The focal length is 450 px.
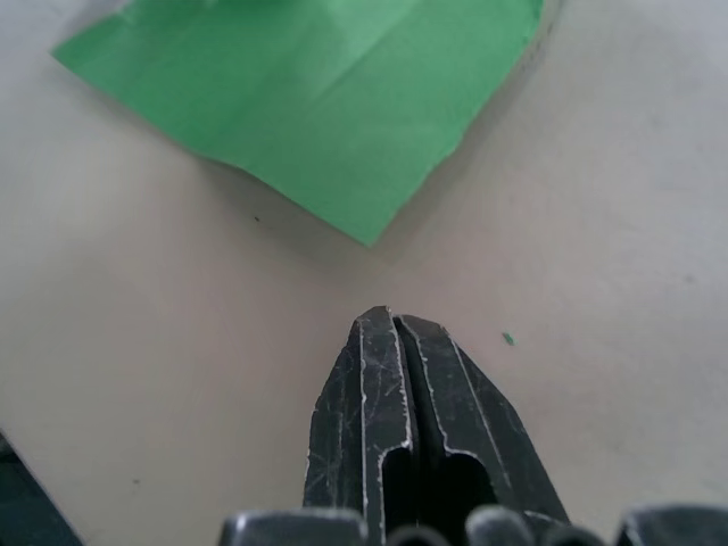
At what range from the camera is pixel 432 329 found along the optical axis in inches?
3.18

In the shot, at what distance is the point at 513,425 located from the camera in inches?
2.51

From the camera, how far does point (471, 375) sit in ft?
0.232

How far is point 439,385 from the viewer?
0.220 ft

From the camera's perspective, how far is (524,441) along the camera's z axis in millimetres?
62

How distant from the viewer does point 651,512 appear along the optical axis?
0.048 metres

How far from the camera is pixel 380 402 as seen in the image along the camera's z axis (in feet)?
0.209

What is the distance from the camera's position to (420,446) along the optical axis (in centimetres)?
6.1

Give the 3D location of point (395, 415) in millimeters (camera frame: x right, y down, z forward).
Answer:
(4, 20, 62)

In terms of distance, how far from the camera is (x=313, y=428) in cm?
6.5
